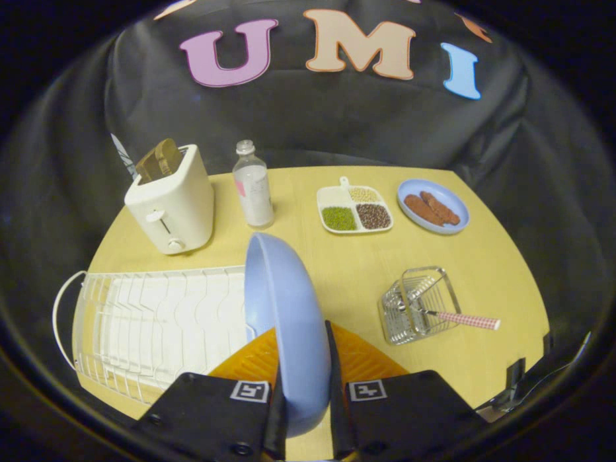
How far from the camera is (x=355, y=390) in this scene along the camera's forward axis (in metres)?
0.057

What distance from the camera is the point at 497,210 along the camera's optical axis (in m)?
0.724

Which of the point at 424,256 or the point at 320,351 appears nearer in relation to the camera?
the point at 320,351

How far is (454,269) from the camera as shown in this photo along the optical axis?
0.367 meters

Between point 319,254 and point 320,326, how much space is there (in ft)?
0.992

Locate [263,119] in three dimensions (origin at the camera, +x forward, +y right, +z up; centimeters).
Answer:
(62.6, -15.0, 42.8)

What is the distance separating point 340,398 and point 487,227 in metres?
0.650

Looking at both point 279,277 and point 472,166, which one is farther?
point 472,166

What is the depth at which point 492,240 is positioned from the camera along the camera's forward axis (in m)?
0.426

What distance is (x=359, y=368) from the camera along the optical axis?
0.259 ft

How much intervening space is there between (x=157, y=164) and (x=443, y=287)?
62.4 cm

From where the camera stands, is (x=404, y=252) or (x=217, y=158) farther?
(x=217, y=158)

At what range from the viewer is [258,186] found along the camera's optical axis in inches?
14.54

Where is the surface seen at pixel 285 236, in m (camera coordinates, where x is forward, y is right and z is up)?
(0.430, -0.044, -0.012)

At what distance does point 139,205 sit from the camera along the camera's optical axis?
28.6 cm

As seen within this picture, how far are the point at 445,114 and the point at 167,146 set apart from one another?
0.839 metres

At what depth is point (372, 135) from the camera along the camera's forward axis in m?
0.671
